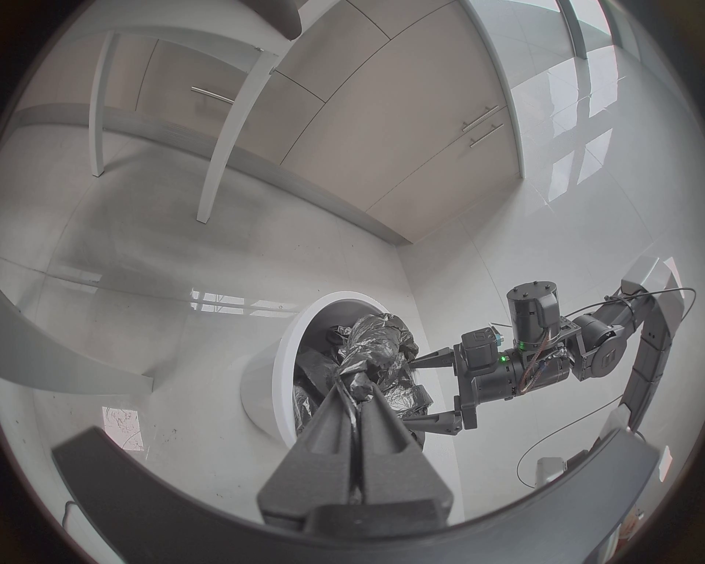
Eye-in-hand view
[INFO] estimated depth of the spot at [317, 195] (inches): 27
[INFO] the spot at [432, 156] range from camera (inches): 22
[INFO] the spot at [524, 235] z-depth (inches): 25
[INFO] farthest of the spot at [253, 178] and the spot at [277, 155]: spot at [253, 178]
[INFO] viewer distance to the spot at [309, 182] (inches): 25
[INFO] depth to the spot at [383, 212] (inches): 30
